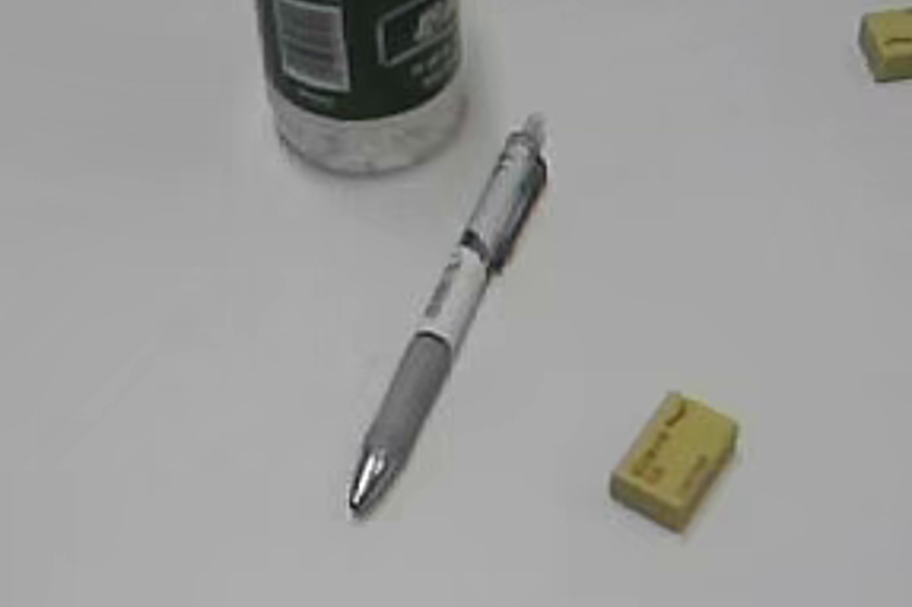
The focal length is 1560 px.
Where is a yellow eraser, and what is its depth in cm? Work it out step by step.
Location: (665, 475)
Endpoints: (641, 512), (709, 408)
Size in pixels = sqrt((709 - 641)^2 + (512 - 408)^2) = 124 px
Actual size: about 3.4 cm
Depth = focal length * actual size / size in pixels = 1560 * 3.4 / 124 = 42.8 cm
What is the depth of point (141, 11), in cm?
51.8
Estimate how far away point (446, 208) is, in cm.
46.7
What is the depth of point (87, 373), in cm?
42.7
